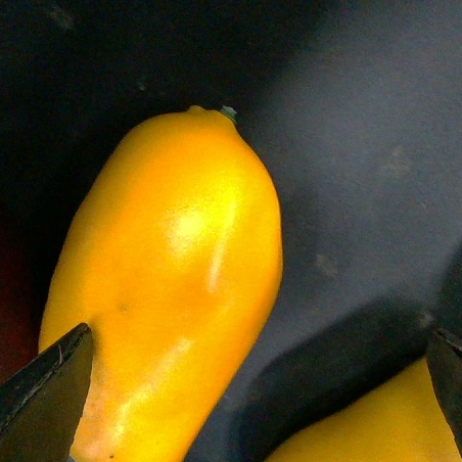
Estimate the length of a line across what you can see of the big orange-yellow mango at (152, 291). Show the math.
Actual size ≈ 5.8 cm
Edges: (66, 240), (249, 349)
Size in the image = sqrt((249 - 66)^2 + (349 - 240)^2) = 213 px
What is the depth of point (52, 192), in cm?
14.1
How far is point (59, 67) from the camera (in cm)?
13.5
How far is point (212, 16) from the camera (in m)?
0.12
